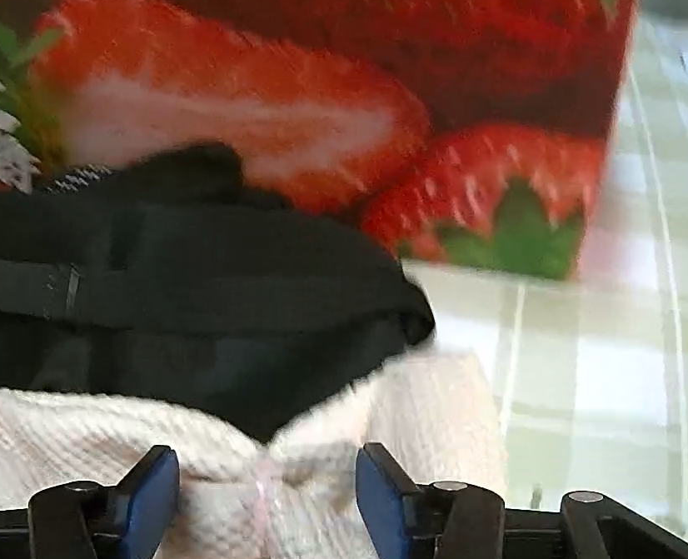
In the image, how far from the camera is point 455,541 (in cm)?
8.1

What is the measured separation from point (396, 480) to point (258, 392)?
0.089 m

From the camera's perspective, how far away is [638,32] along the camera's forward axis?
15.58 inches

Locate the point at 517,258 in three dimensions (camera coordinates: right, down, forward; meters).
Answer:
(0.067, -0.008, 0.232)

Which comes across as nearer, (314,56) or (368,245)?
(314,56)

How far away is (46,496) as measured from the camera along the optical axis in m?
0.087

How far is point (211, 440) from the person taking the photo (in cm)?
15.2

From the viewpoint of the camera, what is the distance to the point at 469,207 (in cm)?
21.9

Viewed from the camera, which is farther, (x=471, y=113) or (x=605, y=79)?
(x=471, y=113)

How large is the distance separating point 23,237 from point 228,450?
130 millimetres

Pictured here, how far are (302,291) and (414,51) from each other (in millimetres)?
86

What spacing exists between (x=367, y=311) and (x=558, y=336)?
0.244 feet

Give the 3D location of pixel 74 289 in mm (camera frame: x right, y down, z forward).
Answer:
(-95, 3, 207)

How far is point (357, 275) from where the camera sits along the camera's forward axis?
0.700ft

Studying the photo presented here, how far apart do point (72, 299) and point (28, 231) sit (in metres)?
0.039

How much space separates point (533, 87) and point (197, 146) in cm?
12.1

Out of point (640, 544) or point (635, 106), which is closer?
point (640, 544)

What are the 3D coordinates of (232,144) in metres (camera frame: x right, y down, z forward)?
(-0.040, -0.049, 0.221)

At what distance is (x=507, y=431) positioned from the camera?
0.645 ft

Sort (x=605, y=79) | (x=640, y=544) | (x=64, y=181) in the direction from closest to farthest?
(x=640, y=544)
(x=605, y=79)
(x=64, y=181)

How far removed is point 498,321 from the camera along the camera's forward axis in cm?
22.8

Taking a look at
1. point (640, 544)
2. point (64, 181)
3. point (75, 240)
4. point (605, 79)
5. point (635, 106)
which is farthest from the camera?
point (635, 106)

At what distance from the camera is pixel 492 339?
22.3cm
